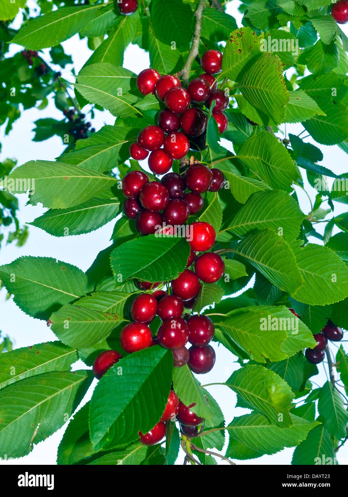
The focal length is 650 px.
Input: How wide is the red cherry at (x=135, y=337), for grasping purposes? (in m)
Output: 0.023 m
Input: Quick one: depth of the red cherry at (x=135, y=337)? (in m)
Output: 0.461 m
